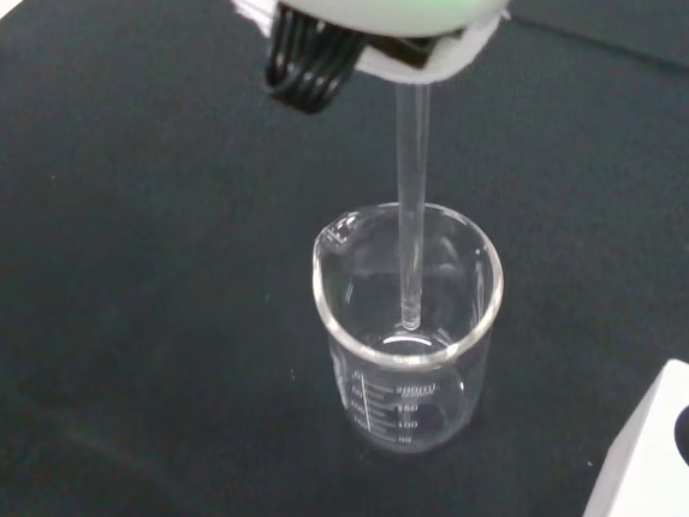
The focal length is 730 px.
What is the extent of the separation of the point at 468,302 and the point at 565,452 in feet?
0.29

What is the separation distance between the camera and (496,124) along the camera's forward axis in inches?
17.08

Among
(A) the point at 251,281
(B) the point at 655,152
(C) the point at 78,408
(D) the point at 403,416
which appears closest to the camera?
(D) the point at 403,416

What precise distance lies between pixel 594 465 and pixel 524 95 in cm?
22.9

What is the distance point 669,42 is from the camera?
1.515ft

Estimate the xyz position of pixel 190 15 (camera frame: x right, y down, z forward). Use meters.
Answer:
(-0.105, -0.167, 0.511)

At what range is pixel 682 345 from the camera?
345mm

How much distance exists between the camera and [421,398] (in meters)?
0.27

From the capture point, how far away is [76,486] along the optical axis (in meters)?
0.33

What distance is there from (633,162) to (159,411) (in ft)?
0.93

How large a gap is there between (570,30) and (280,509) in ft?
1.13

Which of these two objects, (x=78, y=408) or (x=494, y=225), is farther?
(x=494, y=225)

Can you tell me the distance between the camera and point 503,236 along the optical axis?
1.273ft

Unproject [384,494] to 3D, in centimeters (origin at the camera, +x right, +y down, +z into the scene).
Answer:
(1.7, 10.2, 31.6)

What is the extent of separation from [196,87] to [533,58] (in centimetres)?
21.2

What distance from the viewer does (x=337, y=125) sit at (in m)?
0.44

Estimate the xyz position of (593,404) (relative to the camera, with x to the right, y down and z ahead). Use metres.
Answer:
(0.113, 0.066, 0.332)

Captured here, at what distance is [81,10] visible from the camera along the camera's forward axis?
52.1 centimetres

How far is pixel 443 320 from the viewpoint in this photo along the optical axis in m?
0.32

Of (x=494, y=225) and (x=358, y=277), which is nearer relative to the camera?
(x=358, y=277)

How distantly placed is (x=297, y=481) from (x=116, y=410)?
9.4cm

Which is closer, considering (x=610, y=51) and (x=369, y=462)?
(x=369, y=462)

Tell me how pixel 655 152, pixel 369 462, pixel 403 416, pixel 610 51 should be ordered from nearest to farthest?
pixel 403 416 < pixel 369 462 < pixel 655 152 < pixel 610 51
